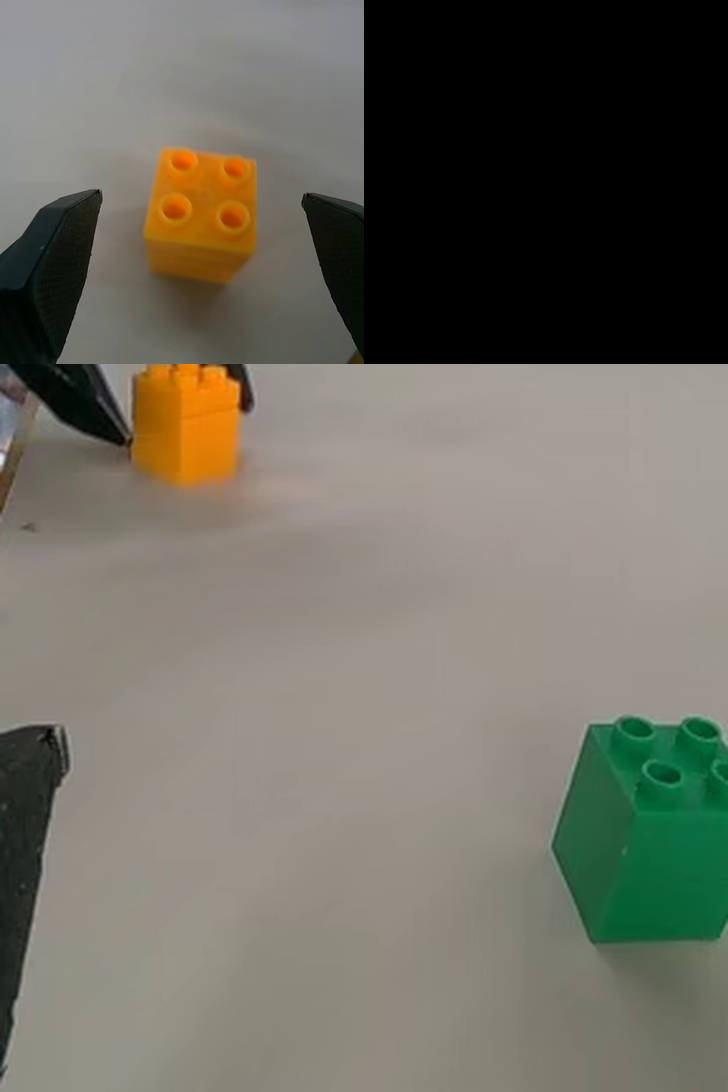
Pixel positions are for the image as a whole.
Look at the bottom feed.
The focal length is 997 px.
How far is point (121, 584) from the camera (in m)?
0.337
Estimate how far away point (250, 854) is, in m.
0.232
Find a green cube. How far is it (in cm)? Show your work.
Position in the image: (658, 824)
Edges: (658, 722), (658, 942)
Apparent size = 942 - 722 = 220 px
Actual size: about 4.9 cm
Depth = focal length * actual size / apparent size = 997 * 4.9 / 220 = 22.2 cm
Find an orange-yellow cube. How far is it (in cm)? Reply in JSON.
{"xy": [190, 418], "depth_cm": 40.1}
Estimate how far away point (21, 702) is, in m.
0.273
